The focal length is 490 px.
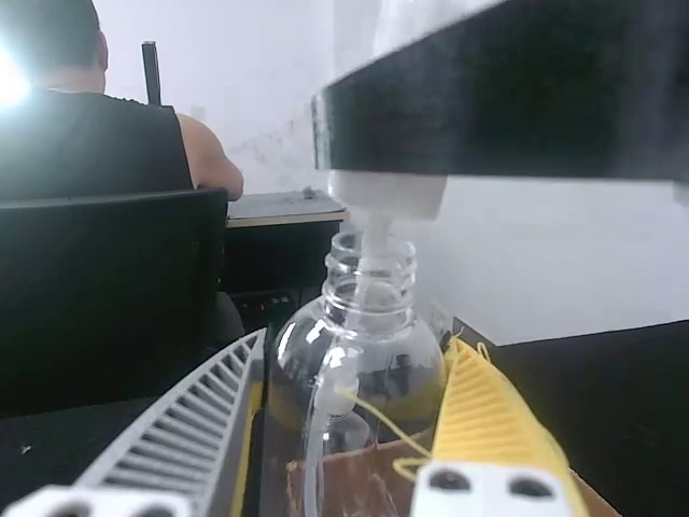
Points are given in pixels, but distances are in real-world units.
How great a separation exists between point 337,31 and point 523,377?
1.702 metres

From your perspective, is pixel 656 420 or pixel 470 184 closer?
pixel 656 420

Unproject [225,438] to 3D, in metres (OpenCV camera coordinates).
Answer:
(-0.019, 0.034, 0.090)

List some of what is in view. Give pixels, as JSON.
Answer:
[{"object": "clear bottle", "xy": [365, 361]}]

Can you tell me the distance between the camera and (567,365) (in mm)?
525

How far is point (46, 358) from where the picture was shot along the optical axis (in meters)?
0.615

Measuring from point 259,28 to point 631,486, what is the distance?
1927mm

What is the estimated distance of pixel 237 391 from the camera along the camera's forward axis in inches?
4.06

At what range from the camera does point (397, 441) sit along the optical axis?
10.5 cm

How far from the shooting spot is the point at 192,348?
70.2 centimetres

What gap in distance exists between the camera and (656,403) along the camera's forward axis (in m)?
0.451

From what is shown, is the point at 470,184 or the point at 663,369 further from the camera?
the point at 470,184

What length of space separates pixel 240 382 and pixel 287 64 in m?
1.990

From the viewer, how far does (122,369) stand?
2.192 feet

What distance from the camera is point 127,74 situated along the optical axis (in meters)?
1.889

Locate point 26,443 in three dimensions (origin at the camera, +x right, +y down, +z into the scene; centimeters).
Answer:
(-24.7, 15.5, 39.7)

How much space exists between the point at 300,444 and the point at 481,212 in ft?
4.249

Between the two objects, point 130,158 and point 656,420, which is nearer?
point 656,420
